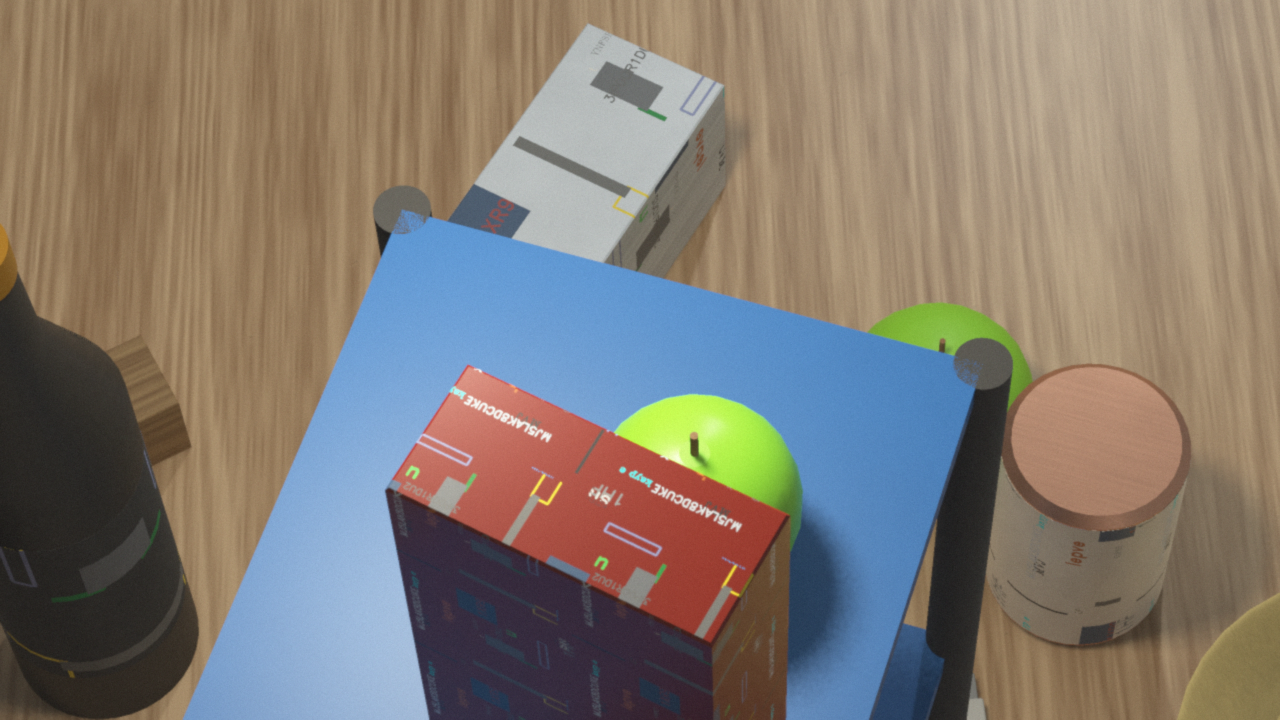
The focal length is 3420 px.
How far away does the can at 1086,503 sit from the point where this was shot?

1.31 meters

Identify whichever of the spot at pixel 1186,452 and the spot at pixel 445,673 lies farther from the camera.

the spot at pixel 1186,452

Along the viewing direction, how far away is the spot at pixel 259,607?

0.99 meters

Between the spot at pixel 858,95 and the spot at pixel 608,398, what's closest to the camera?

the spot at pixel 608,398

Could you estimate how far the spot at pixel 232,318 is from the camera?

1.50 meters

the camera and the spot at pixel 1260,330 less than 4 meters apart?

yes

